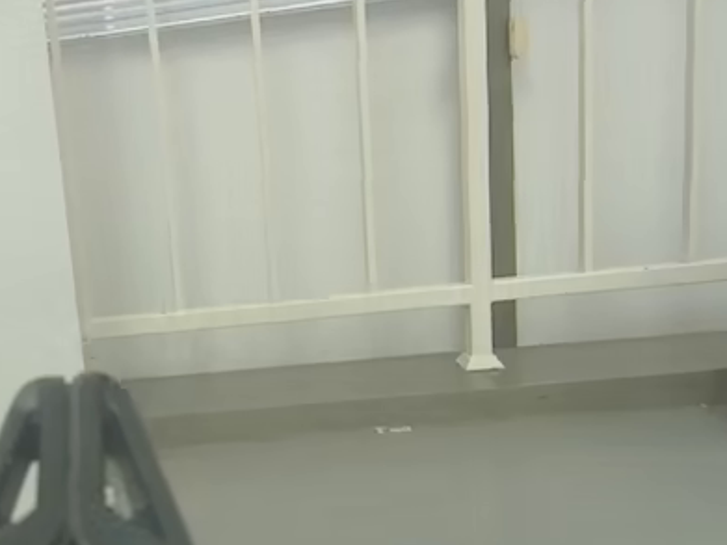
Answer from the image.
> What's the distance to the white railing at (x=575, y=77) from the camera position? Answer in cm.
roughly 180.2 cm
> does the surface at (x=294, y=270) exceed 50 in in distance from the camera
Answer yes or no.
yes
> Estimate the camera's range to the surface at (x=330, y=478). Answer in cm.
roughly 155.9 cm
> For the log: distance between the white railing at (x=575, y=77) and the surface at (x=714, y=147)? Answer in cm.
roughly 27.9 cm
